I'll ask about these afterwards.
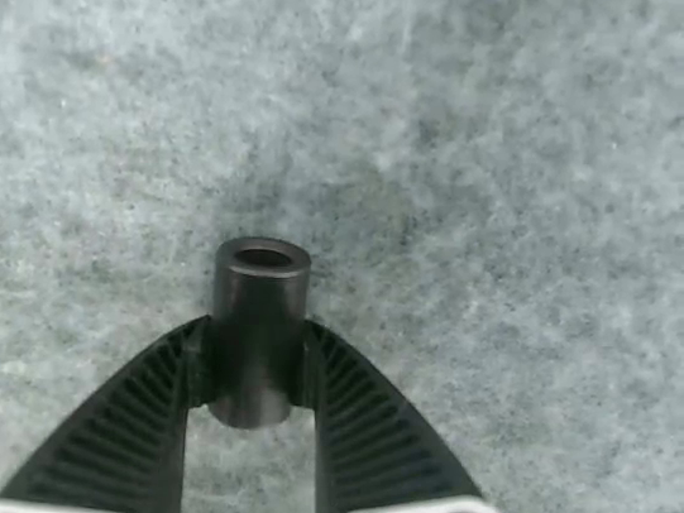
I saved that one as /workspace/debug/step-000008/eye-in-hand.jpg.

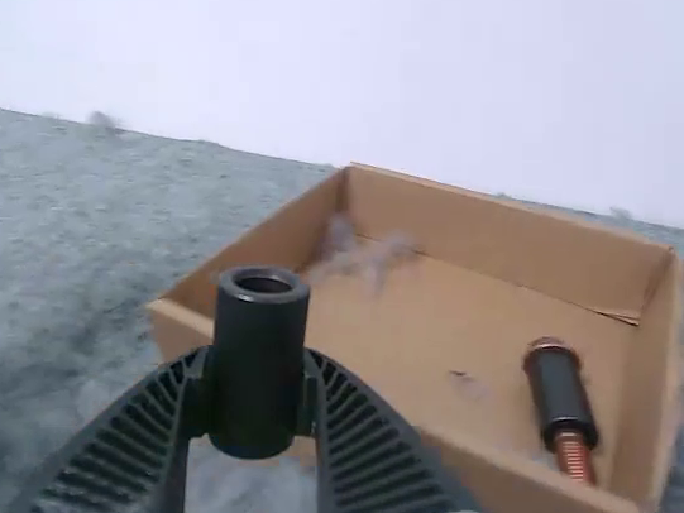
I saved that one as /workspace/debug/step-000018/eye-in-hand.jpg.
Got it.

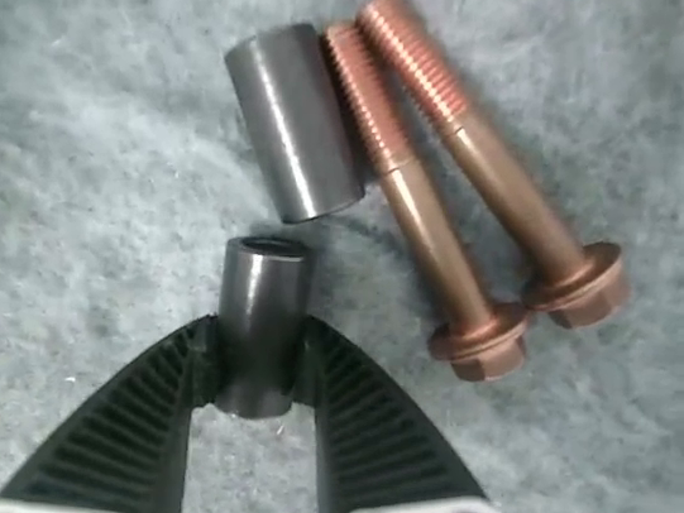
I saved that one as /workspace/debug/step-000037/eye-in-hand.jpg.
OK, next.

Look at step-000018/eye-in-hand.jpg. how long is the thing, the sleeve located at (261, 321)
Maybe 3.9 cm.
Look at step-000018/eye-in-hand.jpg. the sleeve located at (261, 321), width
Something like 1.8 cm.
